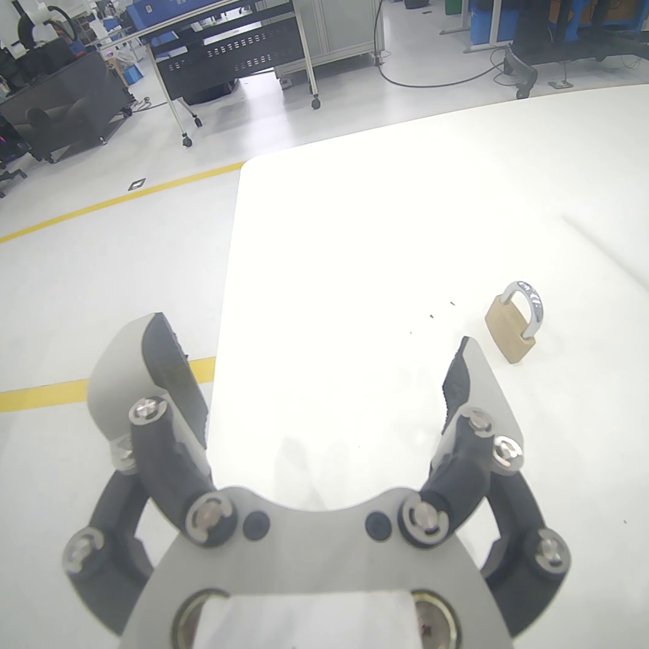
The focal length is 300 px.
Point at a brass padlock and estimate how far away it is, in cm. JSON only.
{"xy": [511, 329], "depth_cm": 21.3}
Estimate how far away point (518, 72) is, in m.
1.814
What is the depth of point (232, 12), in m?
2.094
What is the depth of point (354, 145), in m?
0.441
